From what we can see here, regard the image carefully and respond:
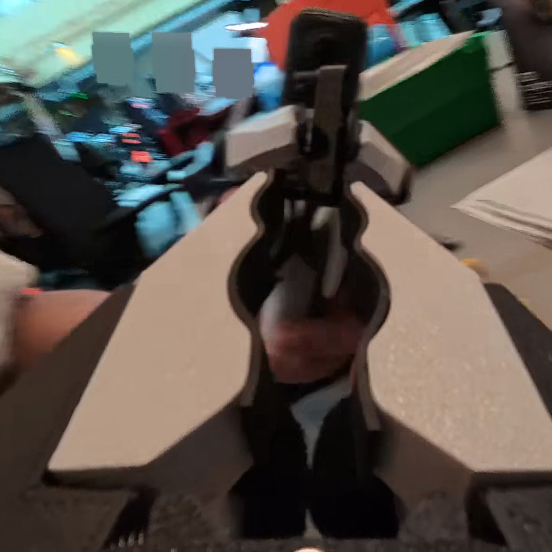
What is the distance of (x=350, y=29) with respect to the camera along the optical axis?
9.90 inches

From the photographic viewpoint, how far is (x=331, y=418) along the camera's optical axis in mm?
268

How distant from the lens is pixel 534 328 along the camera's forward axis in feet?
0.27

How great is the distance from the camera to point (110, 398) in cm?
7.7

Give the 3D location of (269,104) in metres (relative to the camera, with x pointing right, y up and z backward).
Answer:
(-0.008, 0.431, -1.227)

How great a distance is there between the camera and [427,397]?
0.239 ft

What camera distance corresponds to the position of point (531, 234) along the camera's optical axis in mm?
336

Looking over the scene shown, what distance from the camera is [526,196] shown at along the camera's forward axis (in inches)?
15.11

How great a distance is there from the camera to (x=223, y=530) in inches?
8.76

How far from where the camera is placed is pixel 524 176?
414mm
